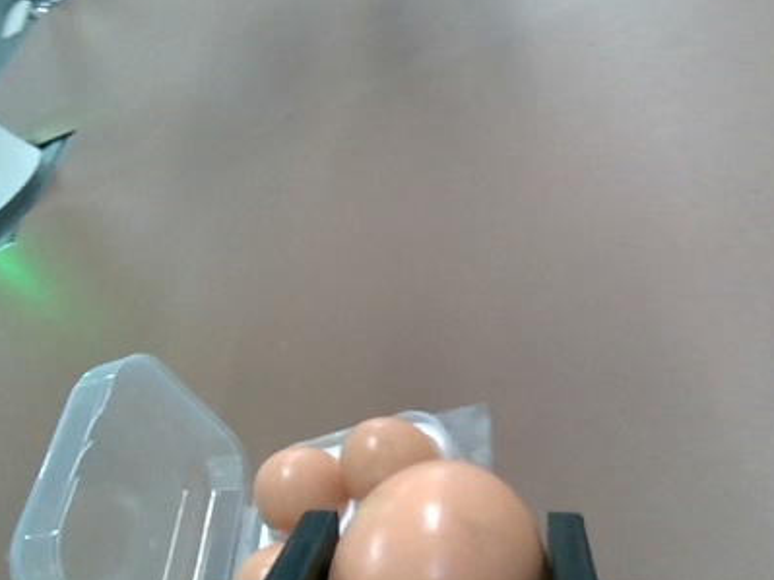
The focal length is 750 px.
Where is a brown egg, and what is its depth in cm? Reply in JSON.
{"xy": [385, 445], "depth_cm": 31.4}
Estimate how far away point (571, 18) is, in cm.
59.9
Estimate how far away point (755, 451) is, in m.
0.31
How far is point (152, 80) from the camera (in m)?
0.86
